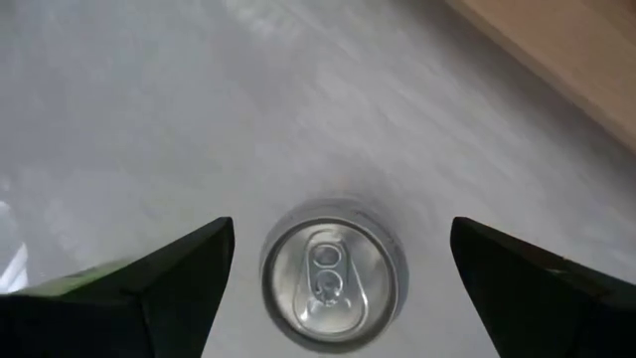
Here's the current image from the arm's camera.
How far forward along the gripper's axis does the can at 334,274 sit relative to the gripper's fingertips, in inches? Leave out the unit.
0.5
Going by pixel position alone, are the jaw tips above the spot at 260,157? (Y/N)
N
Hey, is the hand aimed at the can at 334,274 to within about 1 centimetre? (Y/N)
N
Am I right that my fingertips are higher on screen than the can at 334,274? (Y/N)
Y
